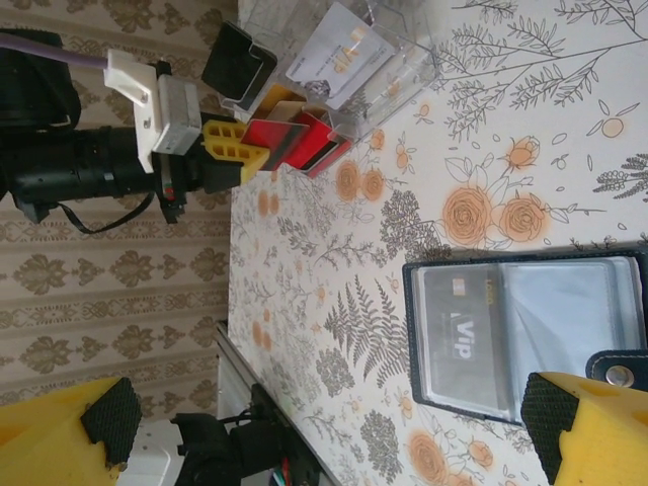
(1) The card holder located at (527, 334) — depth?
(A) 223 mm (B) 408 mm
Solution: (A) 223 mm
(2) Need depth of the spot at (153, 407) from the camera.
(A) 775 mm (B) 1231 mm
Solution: (A) 775 mm
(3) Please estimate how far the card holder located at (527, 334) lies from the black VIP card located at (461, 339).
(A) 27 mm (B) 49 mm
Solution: (B) 49 mm
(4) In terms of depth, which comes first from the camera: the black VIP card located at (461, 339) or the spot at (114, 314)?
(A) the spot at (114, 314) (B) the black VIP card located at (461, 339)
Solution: (B) the black VIP card located at (461, 339)
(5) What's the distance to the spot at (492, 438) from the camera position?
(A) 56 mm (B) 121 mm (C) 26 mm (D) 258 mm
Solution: (D) 258 mm
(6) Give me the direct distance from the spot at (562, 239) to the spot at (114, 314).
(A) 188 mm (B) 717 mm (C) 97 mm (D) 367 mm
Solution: (B) 717 mm
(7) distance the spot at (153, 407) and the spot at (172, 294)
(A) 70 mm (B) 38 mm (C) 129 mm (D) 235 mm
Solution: (D) 235 mm
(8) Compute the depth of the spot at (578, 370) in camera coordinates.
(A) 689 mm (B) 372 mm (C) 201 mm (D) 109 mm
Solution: (C) 201 mm
